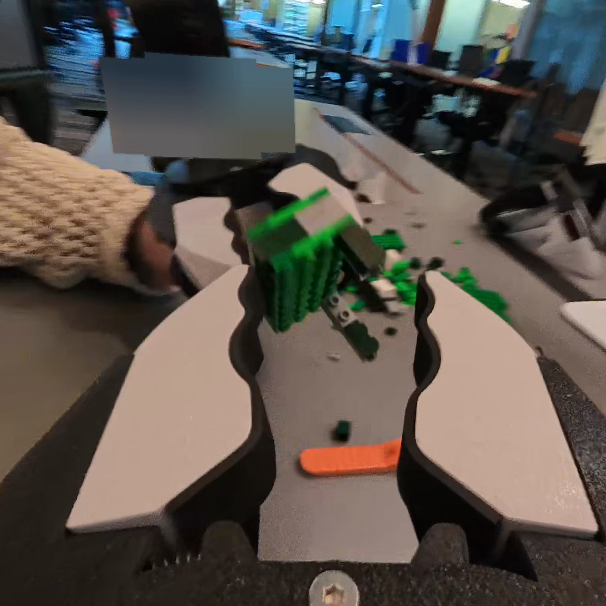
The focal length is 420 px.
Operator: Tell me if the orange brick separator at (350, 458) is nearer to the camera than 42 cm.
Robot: yes
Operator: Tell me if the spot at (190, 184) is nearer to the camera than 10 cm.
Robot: no
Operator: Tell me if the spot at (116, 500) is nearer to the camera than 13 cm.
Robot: yes
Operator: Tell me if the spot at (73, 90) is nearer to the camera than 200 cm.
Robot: no
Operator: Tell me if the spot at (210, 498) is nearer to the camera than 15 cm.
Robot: yes
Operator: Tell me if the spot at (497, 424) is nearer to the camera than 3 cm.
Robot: no
